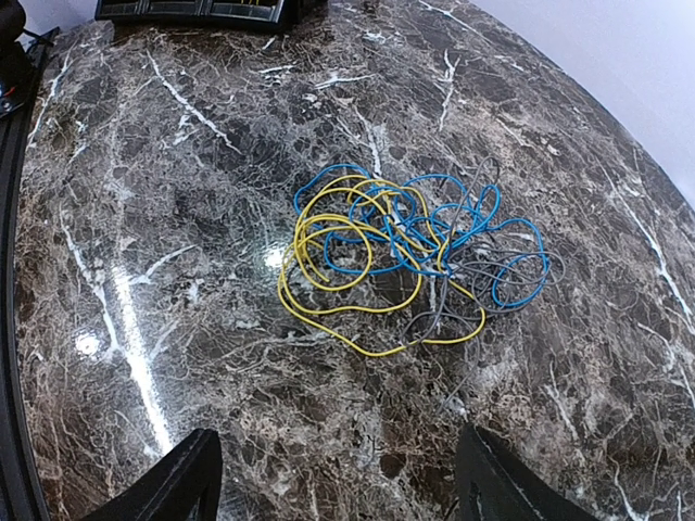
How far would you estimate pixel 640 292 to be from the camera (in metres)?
0.257

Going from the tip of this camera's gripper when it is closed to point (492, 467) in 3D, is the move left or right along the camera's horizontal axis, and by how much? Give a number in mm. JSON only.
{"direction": "right", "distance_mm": 35}

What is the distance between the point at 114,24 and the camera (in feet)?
1.534

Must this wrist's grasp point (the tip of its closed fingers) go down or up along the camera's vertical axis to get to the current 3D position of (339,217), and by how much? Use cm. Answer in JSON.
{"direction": "up", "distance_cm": 8.0}

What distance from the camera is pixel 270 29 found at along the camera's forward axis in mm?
402

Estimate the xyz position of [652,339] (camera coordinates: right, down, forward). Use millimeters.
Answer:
(271, 67, 236)

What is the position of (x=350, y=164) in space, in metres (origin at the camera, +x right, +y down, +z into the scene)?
(0.011, -0.082, 0.307)

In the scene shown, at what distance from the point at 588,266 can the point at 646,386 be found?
11.6 centimetres

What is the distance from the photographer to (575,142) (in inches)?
13.38

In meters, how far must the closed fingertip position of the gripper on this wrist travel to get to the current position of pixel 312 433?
0.127

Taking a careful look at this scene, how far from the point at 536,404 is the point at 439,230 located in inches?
5.79

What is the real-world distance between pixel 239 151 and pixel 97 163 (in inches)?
5.98

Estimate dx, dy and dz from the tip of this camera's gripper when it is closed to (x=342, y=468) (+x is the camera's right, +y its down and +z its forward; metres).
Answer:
(0.003, 0.071, 0.105)

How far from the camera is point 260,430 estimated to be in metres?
0.208

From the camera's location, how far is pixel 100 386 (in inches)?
8.37

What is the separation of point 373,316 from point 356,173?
0.124 metres

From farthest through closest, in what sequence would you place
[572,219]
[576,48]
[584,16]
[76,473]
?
[576,48]
[584,16]
[572,219]
[76,473]

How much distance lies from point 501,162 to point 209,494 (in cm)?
33.8

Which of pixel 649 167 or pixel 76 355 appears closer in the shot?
pixel 76 355

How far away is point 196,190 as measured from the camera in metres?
0.292

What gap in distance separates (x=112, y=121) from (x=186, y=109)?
0.298ft

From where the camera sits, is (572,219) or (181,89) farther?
(181,89)

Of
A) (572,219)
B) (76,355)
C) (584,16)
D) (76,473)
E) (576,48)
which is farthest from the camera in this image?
(576,48)

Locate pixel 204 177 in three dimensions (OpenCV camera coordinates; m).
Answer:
(-0.113, -0.072, 0.299)

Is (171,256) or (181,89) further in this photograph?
(181,89)

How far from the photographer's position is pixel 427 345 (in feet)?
0.775

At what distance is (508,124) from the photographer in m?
0.345
